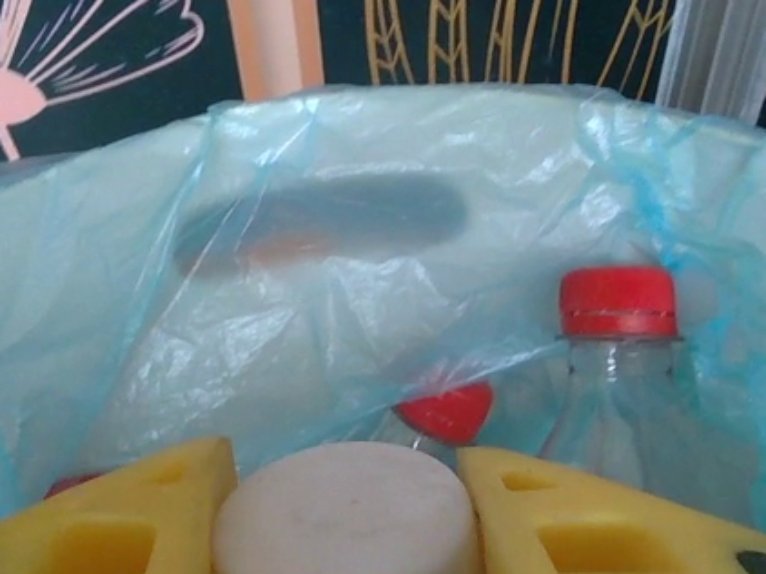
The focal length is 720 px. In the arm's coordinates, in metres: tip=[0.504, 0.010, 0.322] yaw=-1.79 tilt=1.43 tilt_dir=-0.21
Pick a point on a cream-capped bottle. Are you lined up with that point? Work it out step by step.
Cream-capped bottle: pixel (349, 554)
Spot straight below the gripper: (349, 481)
Offset right in the image ≈ 0.001 m
Offset up in the image ≈ -0.019 m
Image right, in the arm's axes = (cos(yaw), sin(yaw)) = (cos(-1.79), sin(-1.79)) = (-0.217, -0.976)
Image up, in the arm's axes = (-sin(yaw), cos(yaw)) = (0.976, -0.217)
Move = offset right * image right + offset up * image up = 0.001 * (-0.217, -0.976) + (-0.019) * (0.976, -0.217) = (-0.019, 0.003) m
Target = tip + move = (0.504, 0.010) + (-0.019, 0.003) = (0.485, 0.013) m
Distance to move = sqrt((-0.019)^2 + 0.003^2) = 0.019 m
Lined up (within 0.02 m)? 0.019 < 0.02, so yes
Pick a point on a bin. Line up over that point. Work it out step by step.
Bin: pixel (28, 320)
Spot straight below the gripper: (349, 481)
Offset right in the image ≈ -0.072 m
Offset up in the image ≈ 0.059 m
Image right, in the arm's axes = (cos(yaw), sin(yaw)) = (cos(-1.79), sin(-1.79)) = (-0.217, -0.976)
Image up, in the arm's axes = (-sin(yaw), cos(yaw)) = (0.976, -0.217)
Move = offset right * image right + offset up * image up = -0.072 * (-0.217, -0.976) + 0.059 * (0.976, -0.217) = (0.073, 0.057) m
Target = tip + move = (0.504, 0.010) + (0.073, 0.057) = (0.577, 0.067) m
Distance to move = sqrt(0.073^2 + 0.057^2) = 0.093 m
Lined up already (within 0.02 m)? 0.093 >= 0.02, so no
